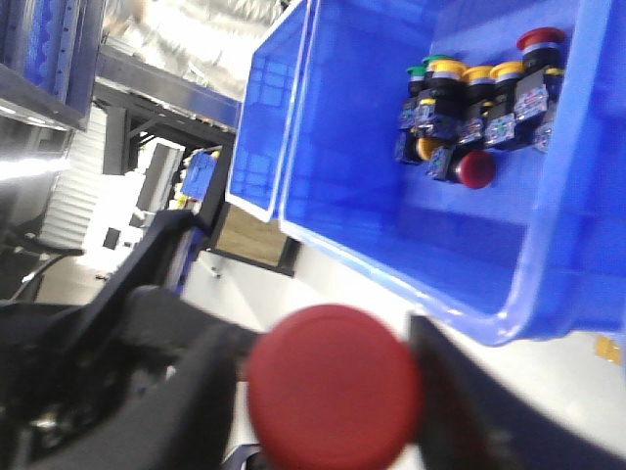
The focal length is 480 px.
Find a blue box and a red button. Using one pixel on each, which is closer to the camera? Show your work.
Blue box: at (548, 245), depth ≈ 20.6 cm
Red button: at (335, 387), depth ≈ 9.5 cm
Comparison: 9.5 < 20.6
Answer: red button
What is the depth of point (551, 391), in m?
0.427
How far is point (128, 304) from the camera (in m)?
0.171
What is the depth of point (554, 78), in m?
0.406
